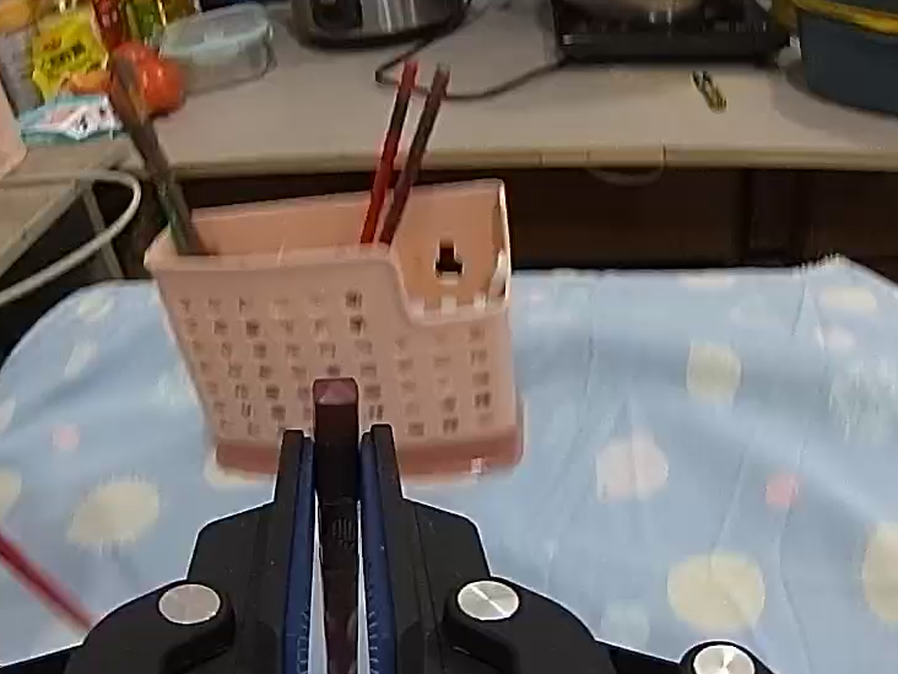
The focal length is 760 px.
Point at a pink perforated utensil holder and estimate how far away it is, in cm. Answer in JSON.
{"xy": [290, 303], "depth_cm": 38.0}
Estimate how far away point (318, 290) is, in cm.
37.2
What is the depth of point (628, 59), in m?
0.823
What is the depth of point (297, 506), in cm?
9.8
